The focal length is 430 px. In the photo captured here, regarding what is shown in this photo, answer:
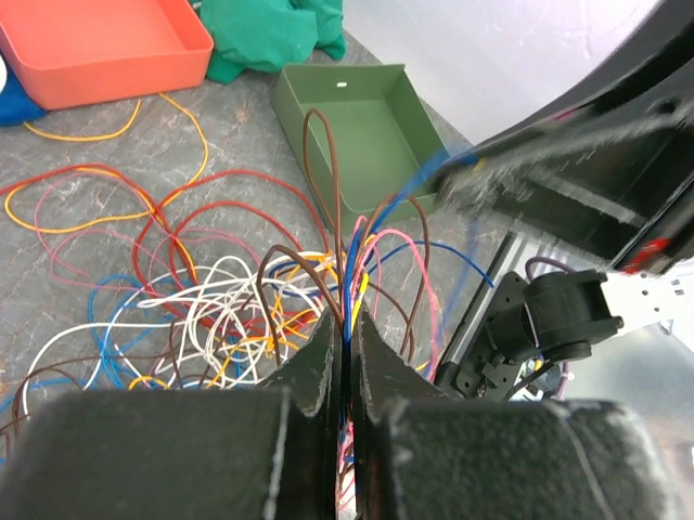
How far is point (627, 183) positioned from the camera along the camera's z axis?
0.556ft

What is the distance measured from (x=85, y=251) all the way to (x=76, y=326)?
2.72 inches

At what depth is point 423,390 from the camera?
76 mm

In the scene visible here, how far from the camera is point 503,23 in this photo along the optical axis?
579 mm

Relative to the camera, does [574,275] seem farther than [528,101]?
No

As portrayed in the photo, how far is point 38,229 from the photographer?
14.57 inches

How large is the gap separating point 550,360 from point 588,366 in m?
0.199

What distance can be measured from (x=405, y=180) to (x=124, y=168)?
339 mm

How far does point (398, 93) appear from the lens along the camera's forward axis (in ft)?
1.966

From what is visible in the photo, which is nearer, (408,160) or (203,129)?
(203,129)

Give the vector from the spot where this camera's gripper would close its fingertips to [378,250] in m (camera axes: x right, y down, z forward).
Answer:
(0.033, -0.032, 0.366)

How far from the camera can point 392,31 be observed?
66.5 centimetres

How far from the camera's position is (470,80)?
0.650 metres

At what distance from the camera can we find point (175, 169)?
0.448m

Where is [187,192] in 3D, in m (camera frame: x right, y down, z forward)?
(-0.174, -0.073, 0.443)

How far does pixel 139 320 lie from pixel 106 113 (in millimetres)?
228

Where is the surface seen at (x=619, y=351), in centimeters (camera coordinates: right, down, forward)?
(39.7, 13.4, 62.7)

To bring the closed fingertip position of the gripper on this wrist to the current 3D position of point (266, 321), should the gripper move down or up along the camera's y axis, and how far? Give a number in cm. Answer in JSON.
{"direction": "down", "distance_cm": 4.0}

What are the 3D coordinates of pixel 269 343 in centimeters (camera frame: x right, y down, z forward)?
(-8.1, 8.0, 41.3)

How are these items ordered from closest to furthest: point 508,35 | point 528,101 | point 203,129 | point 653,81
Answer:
point 653,81
point 203,129
point 508,35
point 528,101

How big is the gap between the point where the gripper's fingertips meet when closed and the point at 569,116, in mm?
115

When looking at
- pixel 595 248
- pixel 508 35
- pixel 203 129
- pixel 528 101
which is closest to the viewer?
pixel 595 248

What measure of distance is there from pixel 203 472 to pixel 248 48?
52.1cm

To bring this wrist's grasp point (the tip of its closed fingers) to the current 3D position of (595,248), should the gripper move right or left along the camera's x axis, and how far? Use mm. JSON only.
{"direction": "right", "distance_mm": 106}

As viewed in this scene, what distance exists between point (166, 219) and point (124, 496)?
0.433 metres

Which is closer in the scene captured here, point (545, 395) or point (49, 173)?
point (49, 173)

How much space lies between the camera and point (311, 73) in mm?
511
